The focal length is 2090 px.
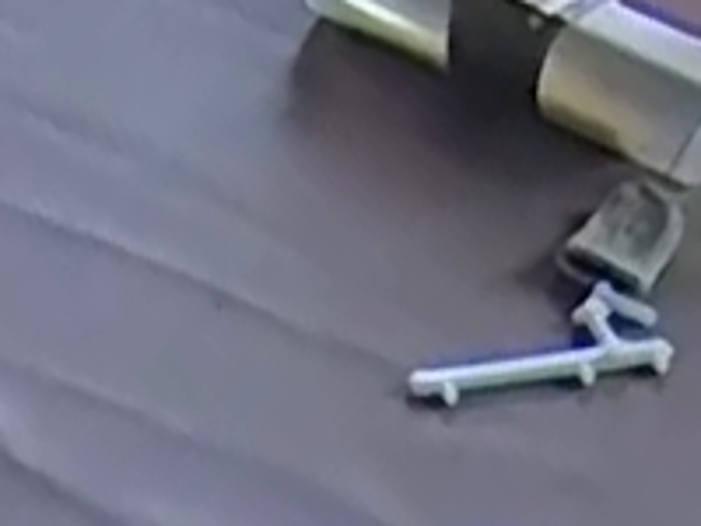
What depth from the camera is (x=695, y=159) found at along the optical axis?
0.670 m

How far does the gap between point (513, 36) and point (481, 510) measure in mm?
206

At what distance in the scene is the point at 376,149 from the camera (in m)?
0.681

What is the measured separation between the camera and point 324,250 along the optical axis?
0.632 meters

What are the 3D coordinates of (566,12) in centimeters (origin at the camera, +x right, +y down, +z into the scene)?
(7.1, -8.2, 68.5)

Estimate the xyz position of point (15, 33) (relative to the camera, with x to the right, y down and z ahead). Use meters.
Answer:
(-0.113, -0.077, 0.719)

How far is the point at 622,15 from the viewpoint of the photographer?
26.96 inches

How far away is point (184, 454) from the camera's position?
1.820 feet

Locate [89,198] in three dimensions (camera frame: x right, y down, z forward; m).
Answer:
(-0.079, -0.020, 0.647)

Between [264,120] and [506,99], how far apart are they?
0.080m

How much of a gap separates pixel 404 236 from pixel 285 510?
0.442 feet

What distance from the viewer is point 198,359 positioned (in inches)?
23.16

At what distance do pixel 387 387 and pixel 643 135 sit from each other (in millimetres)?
143

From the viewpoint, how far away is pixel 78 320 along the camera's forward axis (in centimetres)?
60.3

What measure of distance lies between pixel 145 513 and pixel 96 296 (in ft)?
0.321

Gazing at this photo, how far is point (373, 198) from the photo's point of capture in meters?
0.660

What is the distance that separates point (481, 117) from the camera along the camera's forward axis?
68.7cm
